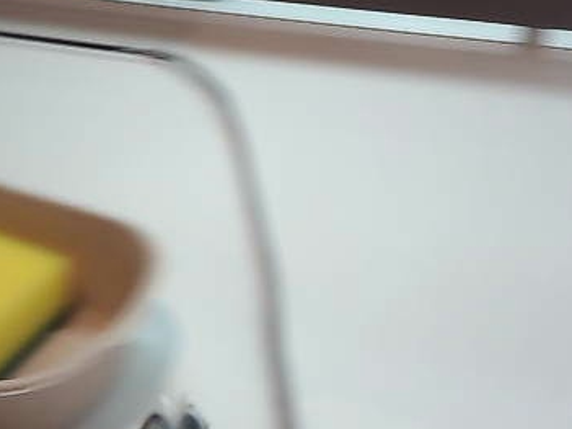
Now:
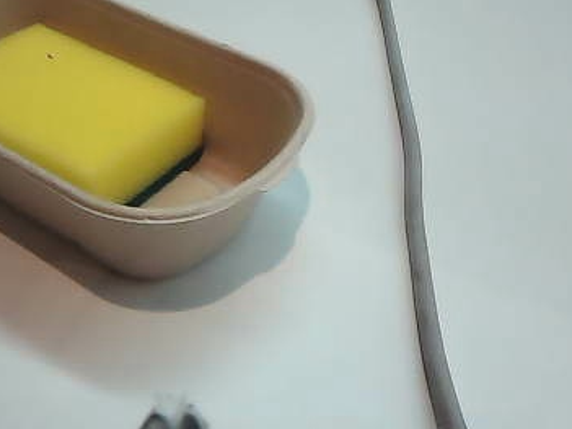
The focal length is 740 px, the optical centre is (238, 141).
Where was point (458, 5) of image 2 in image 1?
[306, 133]
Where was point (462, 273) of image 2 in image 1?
[319, 389]
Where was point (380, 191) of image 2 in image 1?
[243, 321]
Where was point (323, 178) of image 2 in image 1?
[190, 316]
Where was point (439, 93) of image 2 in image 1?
[292, 218]
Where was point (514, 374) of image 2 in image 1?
out of view
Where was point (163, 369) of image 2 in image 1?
out of view
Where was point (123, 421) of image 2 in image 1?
out of view
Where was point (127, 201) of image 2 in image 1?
out of view
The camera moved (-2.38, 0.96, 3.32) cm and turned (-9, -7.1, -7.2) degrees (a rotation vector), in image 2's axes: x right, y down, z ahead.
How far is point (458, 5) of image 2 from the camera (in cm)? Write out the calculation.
In image 1: (306, 133)
Lens distortion: small
Without the rotation = (306, 133) rotated by (9, 7.1, 7.2) degrees = (409, 29)
Parallax in x = 409 − 458 = -49 px
Pixels from centre = 409 − 238 = 171 px
Depth = (focal length × move right − pixels from centre × move ahead) ÷ parallax = (740 × (-2.38) − 171 × 3.32) ÷ (-49) = (-1761.2 − 567.72) ÷ (-49) = -2328.92 ÷ (-49) = 47.5 cm
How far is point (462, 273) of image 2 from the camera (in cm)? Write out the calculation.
In image 1: (319, 389)
Lens distortion: small
Without the rotation = (319, 389) rotated by (9, 7.1, 7.2) degrees = (384, 282)
Parallax in x = 384 − 462 = -78 px
Pixels from centre = 384 − 238 = 146 px
Depth = (focal length × move right − pixels from centre × move ahead) ÷ parallax = (740 × (-2.38) − 146 × 3.32) ÷ (-78) = (-1761.2 − 484.72) ÷ (-78) = -2245.92 ÷ (-78) = 28.8 cm
